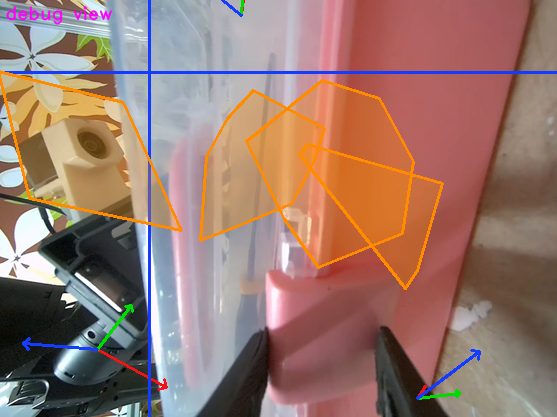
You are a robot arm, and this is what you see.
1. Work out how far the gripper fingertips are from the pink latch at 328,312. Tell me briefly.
Something like 2.1 cm.
